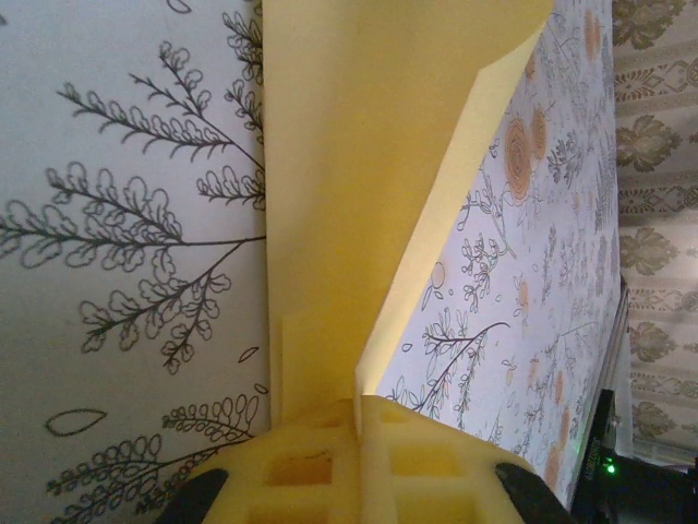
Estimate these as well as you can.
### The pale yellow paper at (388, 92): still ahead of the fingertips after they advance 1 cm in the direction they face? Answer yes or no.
yes

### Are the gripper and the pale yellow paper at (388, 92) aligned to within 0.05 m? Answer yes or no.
no

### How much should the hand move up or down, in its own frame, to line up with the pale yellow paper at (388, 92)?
6.5 cm up

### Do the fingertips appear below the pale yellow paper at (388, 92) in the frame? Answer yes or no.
yes

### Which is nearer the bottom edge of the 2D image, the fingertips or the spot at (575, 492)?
the spot at (575, 492)

